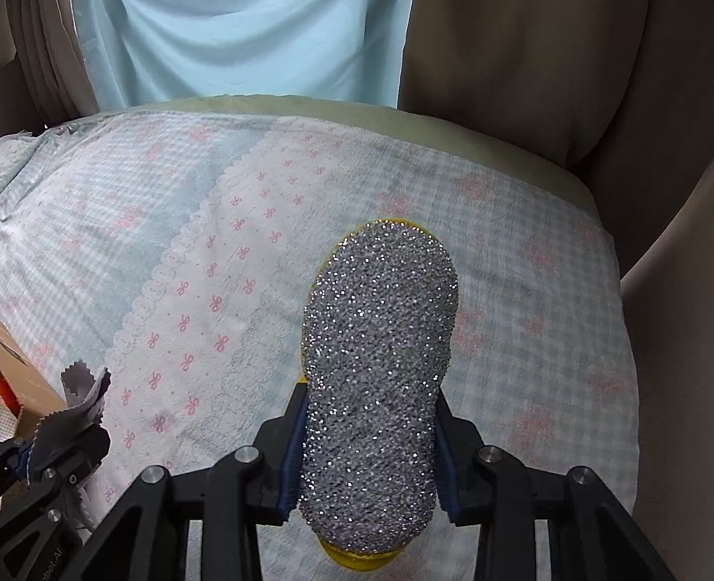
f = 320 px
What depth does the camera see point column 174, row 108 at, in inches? About 21.6 inches.
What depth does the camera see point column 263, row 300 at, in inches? About 11.5 inches.
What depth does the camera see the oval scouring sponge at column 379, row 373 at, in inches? About 3.7 inches.
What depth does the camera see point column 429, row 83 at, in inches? About 19.2 inches.
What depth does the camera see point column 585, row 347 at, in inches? About 10.3 inches.
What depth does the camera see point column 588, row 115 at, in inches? About 14.2 inches.
